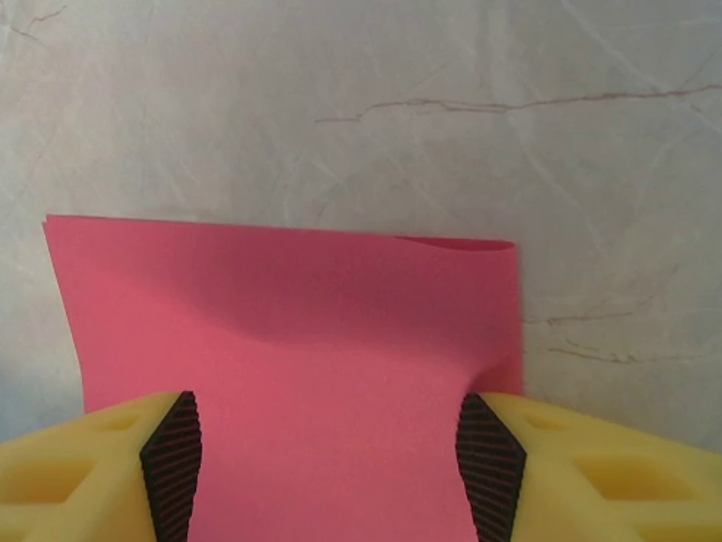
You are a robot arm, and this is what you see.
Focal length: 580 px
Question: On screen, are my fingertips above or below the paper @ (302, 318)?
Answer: below

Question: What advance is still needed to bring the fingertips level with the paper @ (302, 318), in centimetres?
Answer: 1.2

